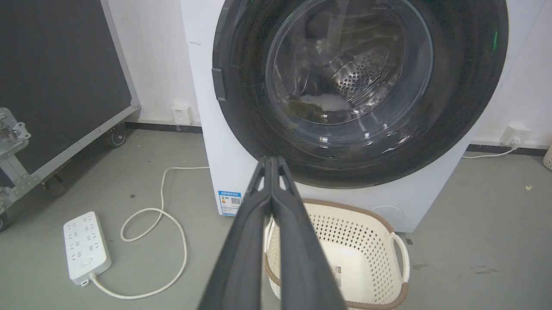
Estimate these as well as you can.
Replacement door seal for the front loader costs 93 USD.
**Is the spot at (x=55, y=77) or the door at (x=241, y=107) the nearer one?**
the door

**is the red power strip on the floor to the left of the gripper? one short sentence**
There's a power strip on the floor to the left, but it's white, not red.

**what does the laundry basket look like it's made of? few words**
Plastic, by the look of it

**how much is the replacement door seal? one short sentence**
The replacement door seal costs 93 USD.

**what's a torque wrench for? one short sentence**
It tightens a bolt or nut to a specific torque.

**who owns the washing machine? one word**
Unknown

